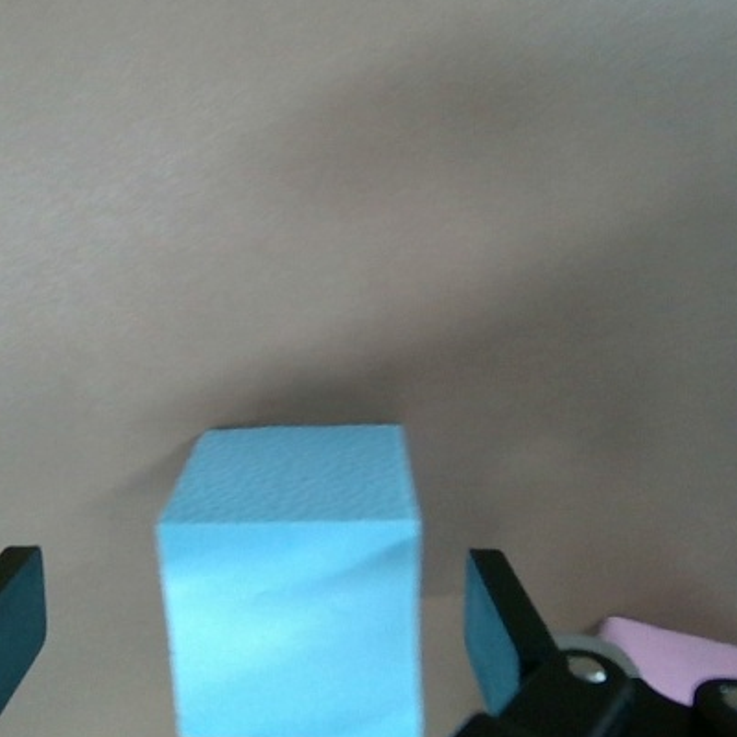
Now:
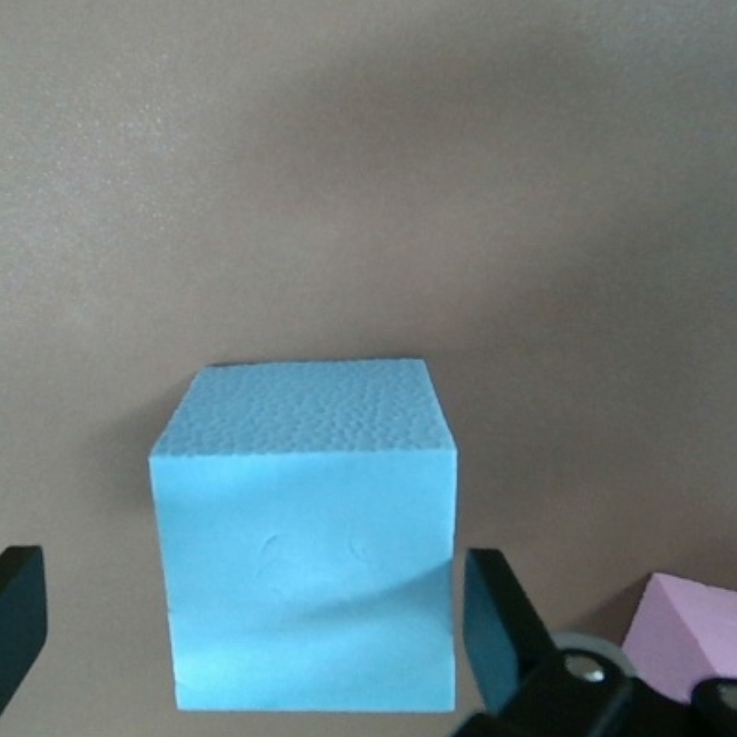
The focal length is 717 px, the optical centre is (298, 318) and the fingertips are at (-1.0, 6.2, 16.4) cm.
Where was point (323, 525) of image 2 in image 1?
[306, 583]
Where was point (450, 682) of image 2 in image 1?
[417, 720]
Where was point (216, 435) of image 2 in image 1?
[215, 502]
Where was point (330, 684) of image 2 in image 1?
[315, 719]
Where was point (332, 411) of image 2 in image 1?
[317, 479]
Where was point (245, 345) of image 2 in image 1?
[244, 408]
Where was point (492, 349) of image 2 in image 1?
[461, 415]
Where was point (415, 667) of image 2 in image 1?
[386, 707]
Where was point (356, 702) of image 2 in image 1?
[337, 735]
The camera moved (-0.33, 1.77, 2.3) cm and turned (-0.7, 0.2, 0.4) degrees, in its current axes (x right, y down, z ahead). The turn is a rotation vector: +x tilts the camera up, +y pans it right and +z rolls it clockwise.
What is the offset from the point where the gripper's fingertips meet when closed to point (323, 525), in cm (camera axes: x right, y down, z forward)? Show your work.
Same point in image 1: (306, 583)
Lens distortion: small
Corrected for the turn = (306, 583) rotated by (0.7, -0.2, -0.4) degrees = (305, 573)
Shift in y = 573 - 525 = 48 px
Pixels from centre = 573 - 318 = 255 px
Depth = (focal length · move down - pixels from centre · move ahead) / shift = (717 · 1.77 - 255 · 2.3) / 48 = (1269.09 - 586.5) / 48 = 682.59 / 48 = 14.2 cm
Right of the camera = (x - centre x) · depth / focal length = (323 - 298) · 14.2 / 717 = 0.5 cm
Down from the camera = (y - centre y) · depth / focal length = (525 - 318) · 14.2 / 717 = 4.1 cm
Offset = (right, down, depth) - fingertips = (0.5, 4.1, 14.2) - (-1.0, 6.2, 16.4) = (1.5, -2.1, -2.2) cm
Between the fingers? no
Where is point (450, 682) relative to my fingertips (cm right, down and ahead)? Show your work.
Same point in image 1: (417, 720)
Lens distortion: small
Corrected for the turn = (417, 720) rotated by (0.7, -0.2, -0.4) degrees = (416, 708)
Shift in x = 416 - 450 = -34 px
Pixels from centre = 416 - 298 = 118 px
Depth = (focal length · move right - pixels from centre · move ahead) / shift = (717 · (-0.33) - 118 · 2.3) / (-34) = (-236.61 - 271.4) / (-34) = -508.01 / (-34) = 14.9 cm
Right of the camera = (x - centre x) · depth / focal length = (450 - 298) · 14.9 / 717 = 3.2 cm
Down from the camera = (y - centre y) · depth / focal length = (682 - 318) · 14.9 / 717 = 7.6 cm
Offset = (right, down, depth) - fingertips = (3.2, 7.6, 14.9) - (-1.0, 6.2, 16.4) = (4.2, 1.4, -1.5) cm
Between the fingers? maybe
